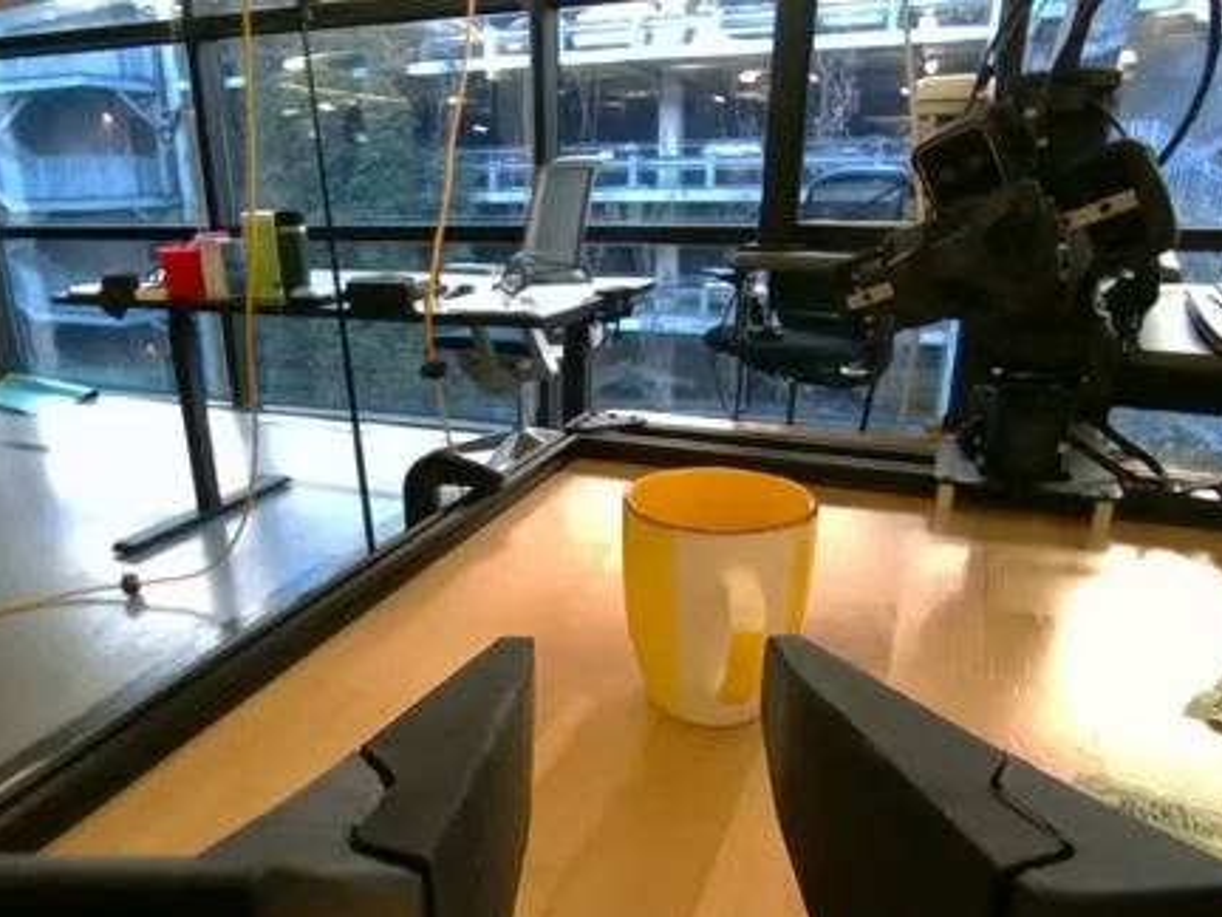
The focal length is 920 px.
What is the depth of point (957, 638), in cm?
50.5
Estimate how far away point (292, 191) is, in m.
3.528
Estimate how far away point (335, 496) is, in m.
3.292
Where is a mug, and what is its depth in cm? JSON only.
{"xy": [719, 590], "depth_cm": 38.0}
